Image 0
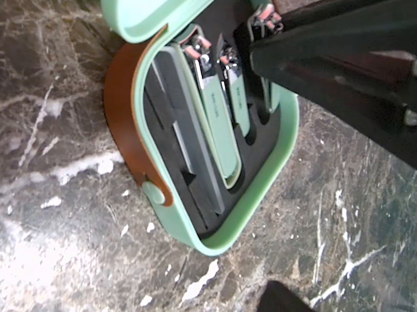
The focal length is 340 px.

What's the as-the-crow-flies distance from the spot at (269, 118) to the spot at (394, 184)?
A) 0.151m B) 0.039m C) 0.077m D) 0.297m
D)
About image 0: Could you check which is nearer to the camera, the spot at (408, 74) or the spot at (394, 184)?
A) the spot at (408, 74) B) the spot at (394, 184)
A)
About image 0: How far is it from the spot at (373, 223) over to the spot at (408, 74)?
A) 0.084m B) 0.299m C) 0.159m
B)
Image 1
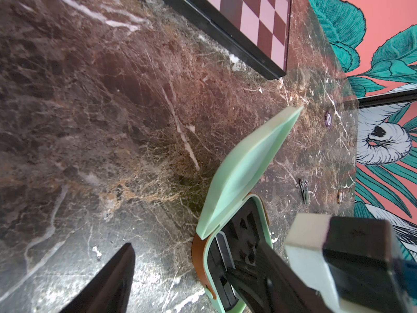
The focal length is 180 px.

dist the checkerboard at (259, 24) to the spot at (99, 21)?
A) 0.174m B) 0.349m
A)
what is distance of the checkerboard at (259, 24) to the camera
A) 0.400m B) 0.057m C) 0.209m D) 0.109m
C)
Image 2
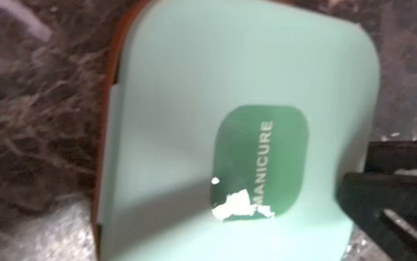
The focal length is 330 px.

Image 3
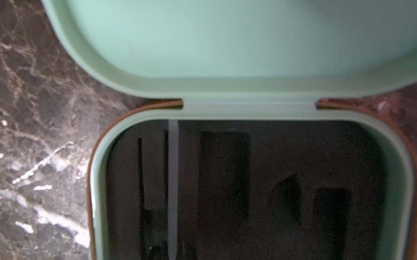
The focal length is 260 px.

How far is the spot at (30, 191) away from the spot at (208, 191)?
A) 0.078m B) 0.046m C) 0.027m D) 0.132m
A)
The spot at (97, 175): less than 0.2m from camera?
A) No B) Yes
B)
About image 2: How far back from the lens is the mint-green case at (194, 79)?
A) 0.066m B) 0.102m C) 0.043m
B)
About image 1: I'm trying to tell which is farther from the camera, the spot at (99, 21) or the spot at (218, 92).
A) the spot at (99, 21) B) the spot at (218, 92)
B)
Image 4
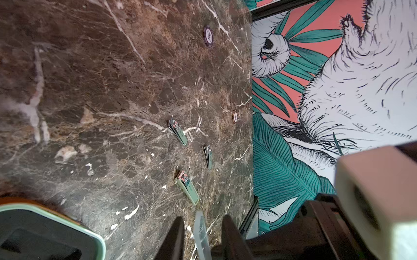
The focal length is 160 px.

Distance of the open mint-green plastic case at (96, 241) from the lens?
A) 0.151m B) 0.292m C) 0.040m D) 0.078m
A)
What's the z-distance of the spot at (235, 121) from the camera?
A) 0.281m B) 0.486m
B)
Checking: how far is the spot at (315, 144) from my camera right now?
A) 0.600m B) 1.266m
A)
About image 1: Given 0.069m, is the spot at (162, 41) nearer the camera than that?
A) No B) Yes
A)
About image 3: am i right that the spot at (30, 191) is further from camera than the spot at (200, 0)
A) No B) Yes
B)
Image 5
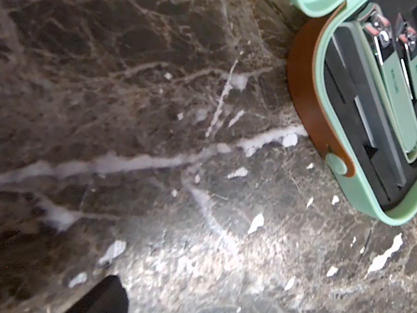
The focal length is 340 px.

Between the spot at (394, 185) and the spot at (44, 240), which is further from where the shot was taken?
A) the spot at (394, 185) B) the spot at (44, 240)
A)
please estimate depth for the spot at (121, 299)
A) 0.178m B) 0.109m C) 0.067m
B)
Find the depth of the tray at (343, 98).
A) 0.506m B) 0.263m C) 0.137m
C)
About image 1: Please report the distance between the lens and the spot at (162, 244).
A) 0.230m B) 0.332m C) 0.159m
C)
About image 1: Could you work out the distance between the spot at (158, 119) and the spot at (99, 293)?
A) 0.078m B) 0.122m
B)
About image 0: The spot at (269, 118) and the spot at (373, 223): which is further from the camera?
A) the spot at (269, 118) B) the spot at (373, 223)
B)
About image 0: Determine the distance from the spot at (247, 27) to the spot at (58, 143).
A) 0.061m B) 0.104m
B)
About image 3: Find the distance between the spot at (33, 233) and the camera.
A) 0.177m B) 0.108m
B)
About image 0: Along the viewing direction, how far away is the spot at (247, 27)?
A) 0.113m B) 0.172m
B)
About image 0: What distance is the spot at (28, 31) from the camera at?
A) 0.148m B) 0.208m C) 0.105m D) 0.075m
C)
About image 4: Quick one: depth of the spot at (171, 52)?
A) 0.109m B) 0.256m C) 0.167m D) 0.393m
B)
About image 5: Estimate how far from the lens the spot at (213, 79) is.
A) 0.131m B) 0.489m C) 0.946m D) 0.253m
A)
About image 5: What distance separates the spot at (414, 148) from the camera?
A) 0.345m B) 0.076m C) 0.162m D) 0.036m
C)
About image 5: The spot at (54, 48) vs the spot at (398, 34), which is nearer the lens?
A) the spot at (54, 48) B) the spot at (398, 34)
A)
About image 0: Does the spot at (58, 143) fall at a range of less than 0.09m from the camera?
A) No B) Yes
A)
